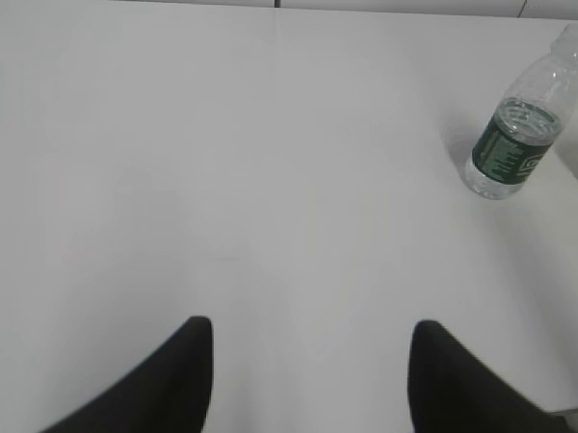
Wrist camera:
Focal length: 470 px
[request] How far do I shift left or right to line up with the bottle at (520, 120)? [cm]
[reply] 18 cm right.
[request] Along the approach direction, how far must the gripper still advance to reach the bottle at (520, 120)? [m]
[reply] Around 0.32 m.
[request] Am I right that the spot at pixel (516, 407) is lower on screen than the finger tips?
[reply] Yes.
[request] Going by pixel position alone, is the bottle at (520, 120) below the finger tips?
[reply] No.
